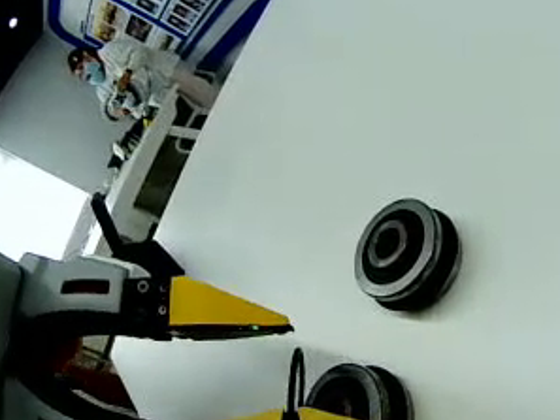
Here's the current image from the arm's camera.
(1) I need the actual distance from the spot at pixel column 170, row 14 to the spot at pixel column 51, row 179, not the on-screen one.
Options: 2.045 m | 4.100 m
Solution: 2.045 m
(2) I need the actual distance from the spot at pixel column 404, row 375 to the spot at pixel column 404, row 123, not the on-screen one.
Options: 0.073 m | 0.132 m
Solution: 0.132 m
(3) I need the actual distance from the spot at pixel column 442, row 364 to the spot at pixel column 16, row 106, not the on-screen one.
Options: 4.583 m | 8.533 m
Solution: 4.583 m
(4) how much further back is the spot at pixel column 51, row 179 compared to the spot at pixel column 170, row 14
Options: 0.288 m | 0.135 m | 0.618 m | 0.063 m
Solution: 0.618 m
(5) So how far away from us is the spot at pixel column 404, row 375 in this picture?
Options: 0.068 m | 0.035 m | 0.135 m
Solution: 0.135 m
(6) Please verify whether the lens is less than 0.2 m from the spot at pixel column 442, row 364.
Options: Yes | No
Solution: Yes
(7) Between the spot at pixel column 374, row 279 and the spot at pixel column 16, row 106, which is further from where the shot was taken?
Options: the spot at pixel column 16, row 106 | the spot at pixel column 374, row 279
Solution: the spot at pixel column 16, row 106
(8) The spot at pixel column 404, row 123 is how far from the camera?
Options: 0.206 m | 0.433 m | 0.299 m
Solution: 0.206 m
